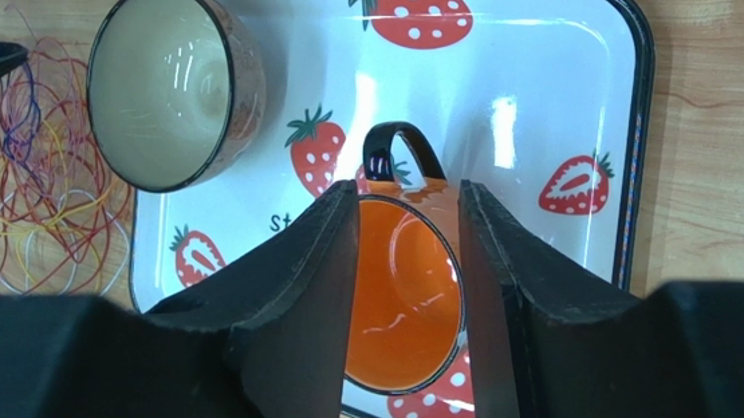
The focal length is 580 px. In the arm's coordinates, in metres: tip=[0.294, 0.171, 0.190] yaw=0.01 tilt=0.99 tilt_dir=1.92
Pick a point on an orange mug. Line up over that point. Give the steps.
Orange mug: pixel (405, 332)
Going straight down, the gripper lands at: (560, 165)
Error right in the picture ~ -0.074 m
Error up in the picture ~ -0.088 m
Picture right, in the arm's axes = (cos(yaw), sin(yaw)) = (cos(0.01), sin(0.01)) = (1.000, 0.010)
Picture up, in the arm's axes = (-sin(yaw), cos(yaw)) = (-0.010, 1.000)
Move = error right * picture right + error up * picture up = -0.074 * (1.000, 0.010) + (-0.088) * (-0.010, 1.000) = (-0.073, -0.089) m
Target = tip + move = (0.294, 0.171) + (-0.073, -0.089) = (0.221, 0.082) m
Distance to move = sqrt((-0.073)**2 + (-0.089)**2) = 0.115 m
Already lined up (within 0.02 m)? 0.115 >= 0.02, so no
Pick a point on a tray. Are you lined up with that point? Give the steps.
Tray: pixel (516, 71)
Going straight down, the gripper lands at: (560, 165)
Error right in the picture ~ -0.022 m
Error up in the picture ~ 0.051 m
Picture right, in the arm's axes = (cos(yaw), sin(yaw)) = (cos(0.01), sin(0.01)) = (1.000, 0.010)
Picture up, in the arm's axes = (-sin(yaw), cos(yaw)) = (-0.010, 1.000)
Move = error right * picture right + error up * picture up = -0.022 * (1.000, 0.010) + 0.051 * (-0.010, 1.000) = (-0.023, 0.051) m
Target = tip + move = (0.294, 0.171) + (-0.023, 0.051) = (0.271, 0.222) m
Distance to move = sqrt((-0.023)**2 + 0.051**2) = 0.056 m
Lined up (within 0.02 m)? 0.056 >= 0.02, so no
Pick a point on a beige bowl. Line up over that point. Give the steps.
Beige bowl: pixel (176, 75)
Going straight down, the gripper lands at: (560, 165)
Error right in the picture ~ -0.261 m
Error up in the picture ~ 0.061 m
Picture right, in the arm's axes = (cos(yaw), sin(yaw)) = (cos(0.01), sin(0.01)) = (1.000, 0.010)
Picture up, in the arm's axes = (-sin(yaw), cos(yaw)) = (-0.010, 1.000)
Move = error right * picture right + error up * picture up = -0.261 * (1.000, 0.010) + 0.061 * (-0.010, 1.000) = (-0.262, 0.058) m
Target = tip + move = (0.294, 0.171) + (-0.262, 0.058) = (0.032, 0.229) m
Distance to move = sqrt((-0.262)**2 + 0.058**2) = 0.268 m
Already lined up (within 0.02 m)? 0.268 >= 0.02, so no
